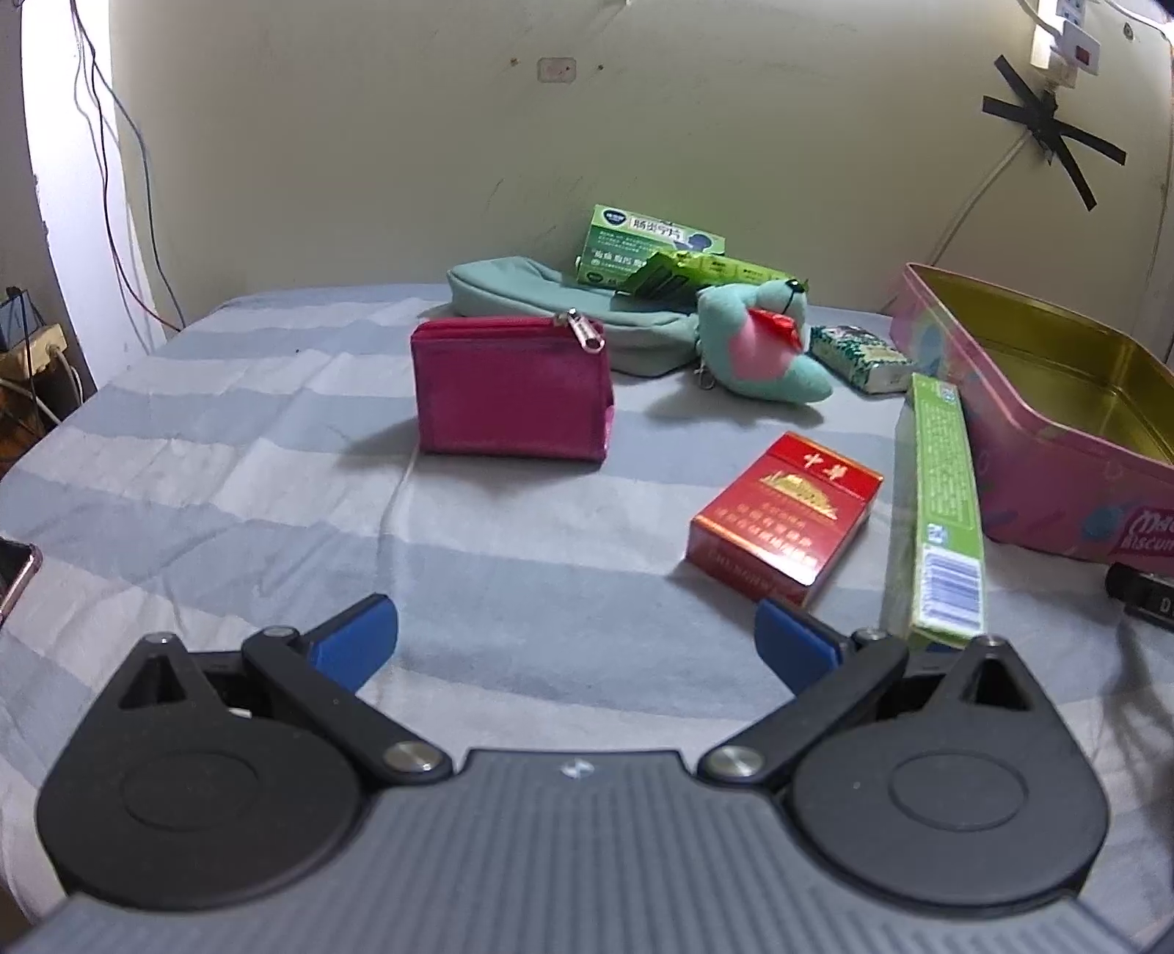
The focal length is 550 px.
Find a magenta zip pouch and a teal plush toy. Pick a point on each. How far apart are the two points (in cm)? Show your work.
Magenta zip pouch: pixel (509, 386), depth: about 24.7 cm
Teal plush toy: pixel (763, 344), depth: about 28.5 cm
Offset in the image plane: about 13.7 cm
Depth offset = 28.5 - 24.7 = 3.8 cm
Distance = sqrt(offset in the image plane^2 + depth offset^2) = sqrt(13.7^2 + 3.8^2) = 14.2 cm
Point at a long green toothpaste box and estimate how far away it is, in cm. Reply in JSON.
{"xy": [938, 514], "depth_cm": 17.9}
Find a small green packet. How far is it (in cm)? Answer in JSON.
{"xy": [863, 357], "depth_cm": 32.2}
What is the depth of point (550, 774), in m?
0.061
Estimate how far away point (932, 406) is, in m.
0.243
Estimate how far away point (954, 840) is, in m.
0.039
